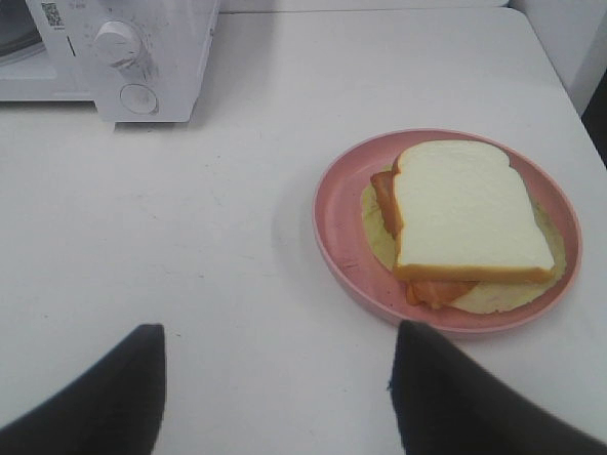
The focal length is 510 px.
(1) Estimate how far from the lens the sandwich near 469,210 is. (Unit: centimeters) No need to be exact.
Solution: 39 centimetres
(2) How far into the scene is the plate near 346,241, counting from the camera in centimeters? No need to be exact.
Solution: 43 centimetres
(3) What's the sideways correction so the jaws line up with the sandwich near 469,210 in centimeters? No need to be exact.
Solution: 15 centimetres right
